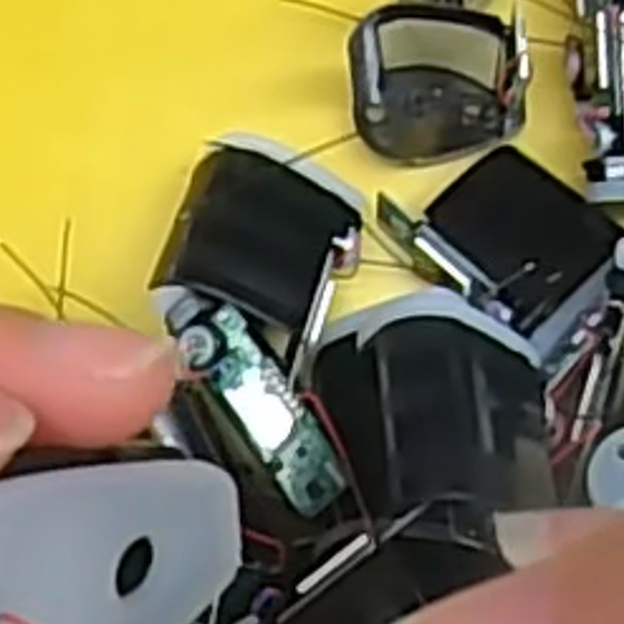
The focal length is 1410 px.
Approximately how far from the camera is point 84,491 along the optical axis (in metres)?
0.110

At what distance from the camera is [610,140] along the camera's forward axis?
0.281 m

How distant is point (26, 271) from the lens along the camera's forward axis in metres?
0.300

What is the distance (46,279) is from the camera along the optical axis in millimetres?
301

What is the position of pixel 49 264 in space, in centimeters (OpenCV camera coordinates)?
(-5.6, -1.0, 30.3)

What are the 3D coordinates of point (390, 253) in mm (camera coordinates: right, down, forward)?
(17, -12, 301)

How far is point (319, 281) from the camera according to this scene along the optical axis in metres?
0.284

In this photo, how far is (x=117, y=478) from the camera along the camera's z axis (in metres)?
0.113

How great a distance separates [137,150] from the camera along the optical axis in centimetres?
32.2

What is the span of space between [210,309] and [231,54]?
0.076 m

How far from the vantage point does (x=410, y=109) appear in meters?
0.303

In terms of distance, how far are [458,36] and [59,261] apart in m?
0.098

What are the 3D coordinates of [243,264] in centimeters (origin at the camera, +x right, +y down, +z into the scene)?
(-1.3, -1.0, 28.0)

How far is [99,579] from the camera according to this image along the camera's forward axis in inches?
4.40
